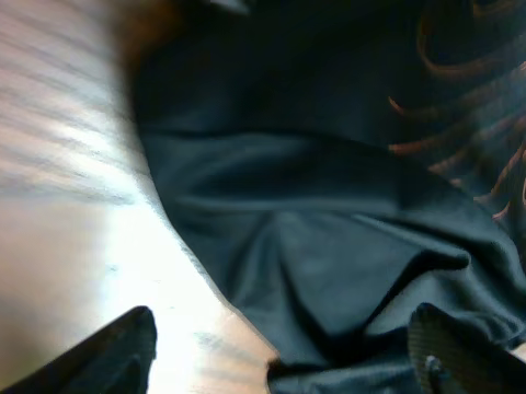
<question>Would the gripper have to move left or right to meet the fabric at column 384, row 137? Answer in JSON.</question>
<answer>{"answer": "right"}</answer>
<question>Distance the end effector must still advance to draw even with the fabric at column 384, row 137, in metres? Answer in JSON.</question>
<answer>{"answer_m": 0.051}</answer>
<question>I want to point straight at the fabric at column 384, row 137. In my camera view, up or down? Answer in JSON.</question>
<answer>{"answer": "up"}</answer>
